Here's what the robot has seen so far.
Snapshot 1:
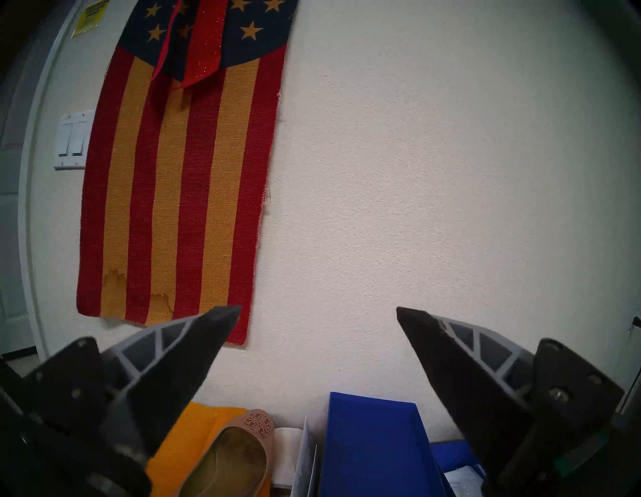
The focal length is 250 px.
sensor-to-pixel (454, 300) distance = 430 millimetres.
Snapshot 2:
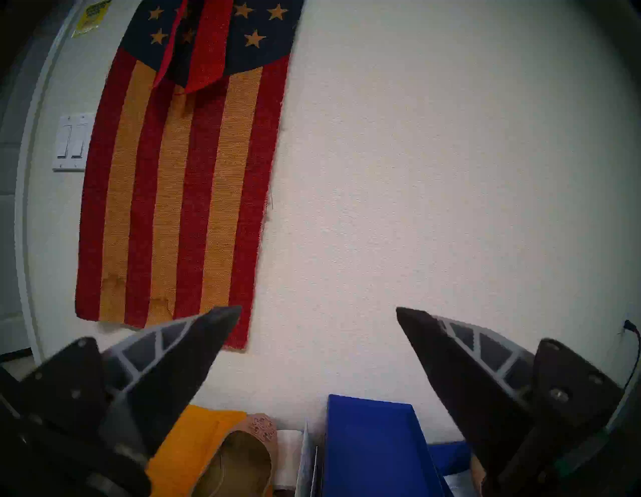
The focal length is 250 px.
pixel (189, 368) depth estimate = 75 millimetres.
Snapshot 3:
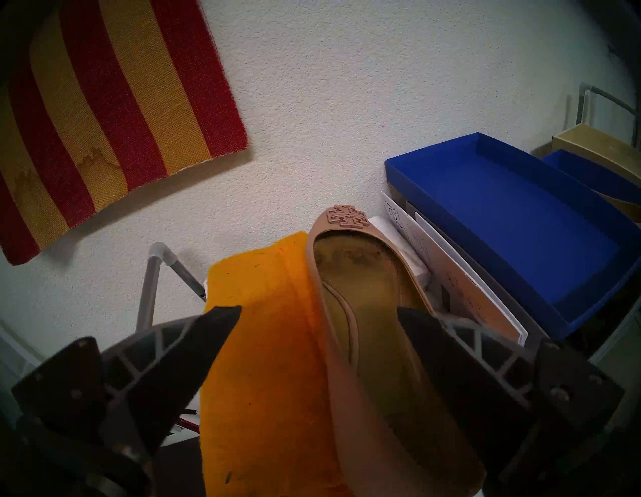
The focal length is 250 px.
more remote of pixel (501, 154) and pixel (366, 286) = Pixel (501, 154).
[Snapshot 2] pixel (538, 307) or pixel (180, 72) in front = Pixel (180, 72).
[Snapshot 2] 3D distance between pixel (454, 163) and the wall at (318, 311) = 359 millimetres.
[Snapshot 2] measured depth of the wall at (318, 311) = 440 millimetres.
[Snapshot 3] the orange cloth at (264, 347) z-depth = 172 millimetres.
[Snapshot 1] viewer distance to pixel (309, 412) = 466 millimetres.
